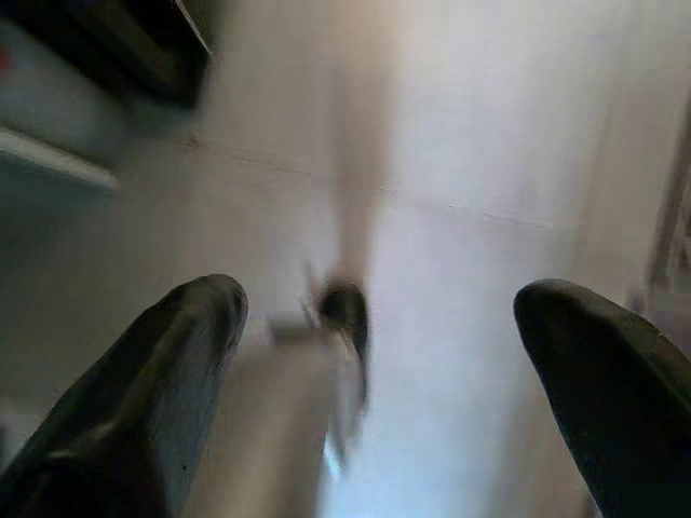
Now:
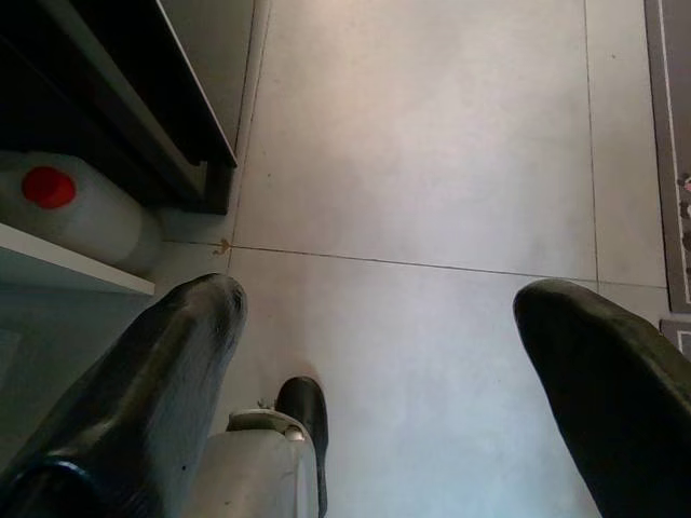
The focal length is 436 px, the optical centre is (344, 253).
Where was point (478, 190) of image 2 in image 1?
[474, 120]
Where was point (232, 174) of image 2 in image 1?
[205, 67]
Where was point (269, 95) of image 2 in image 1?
out of view
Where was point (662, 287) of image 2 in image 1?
[648, 253]
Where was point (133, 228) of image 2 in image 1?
[88, 114]
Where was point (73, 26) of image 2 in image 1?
out of view
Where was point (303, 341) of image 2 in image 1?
[263, 255]
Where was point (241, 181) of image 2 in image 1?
[216, 76]
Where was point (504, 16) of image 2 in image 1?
out of view
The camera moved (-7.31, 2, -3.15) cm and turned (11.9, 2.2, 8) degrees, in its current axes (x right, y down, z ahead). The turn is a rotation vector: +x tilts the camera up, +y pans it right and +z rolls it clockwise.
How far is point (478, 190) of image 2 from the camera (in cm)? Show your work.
Same point in image 1: (474, 120)
Lens distortion: small
With the camera's turn undone = (474, 120) rotated by (-11.9, -2.2, -8) degrees = (438, 200)
Shift in x = 438 - 478 = -40 px
Pixels from centre = 438 - 344 = 94 px
Depth = (focal length * move right - pixels from centre * move ahead) / shift = (436 * (-7.31) - 94 * (-3.15)) / (-40) = (-3187.16 - (-296.1)) / (-40) = -2891.06 / (-40) = 72.3 cm
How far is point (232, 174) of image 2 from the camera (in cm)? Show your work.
Same point in image 1: (205, 67)
Lens distortion: small
With the camera's turn undone = (205, 67) rotated by (-11.9, -2.2, -8) degrees = (178, 185)
Shift in x = 178 - 232 = -54 px
Pixels from centre = 178 - 344 = -166 px
Depth = (focal length * move right - pixels from centre * move ahead) / shift = (436 * (-7.31) - (-166) * (-3.15)) / (-54) = (-3187.16 - 522.9) / (-54) = -3710.06 / (-54) = 68.7 cm
